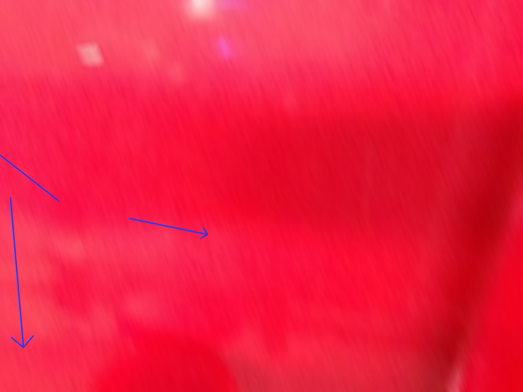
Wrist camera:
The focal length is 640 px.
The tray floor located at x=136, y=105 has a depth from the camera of fifteen centimetres.
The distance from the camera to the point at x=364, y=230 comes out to sixteen centimetres.
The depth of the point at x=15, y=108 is fifteen centimetres.
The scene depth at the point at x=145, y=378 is sixteen centimetres.
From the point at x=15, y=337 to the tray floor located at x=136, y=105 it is eight centimetres.
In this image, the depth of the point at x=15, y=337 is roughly seventeen centimetres.
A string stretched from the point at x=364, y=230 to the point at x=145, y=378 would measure seven centimetres.
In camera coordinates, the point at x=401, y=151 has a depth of sixteen centimetres.
